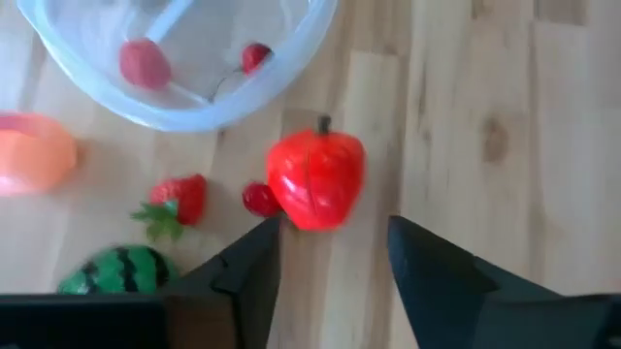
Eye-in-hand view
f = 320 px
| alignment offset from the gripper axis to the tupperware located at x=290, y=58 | left by 2.7 centimetres, up by 5.9 centimetres |
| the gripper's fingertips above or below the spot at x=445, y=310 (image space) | above |
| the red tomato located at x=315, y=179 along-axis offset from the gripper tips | 6.2 centimetres |
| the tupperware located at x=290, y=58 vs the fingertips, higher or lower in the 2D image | higher |
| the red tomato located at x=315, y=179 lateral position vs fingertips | left by 0.9 centimetres |
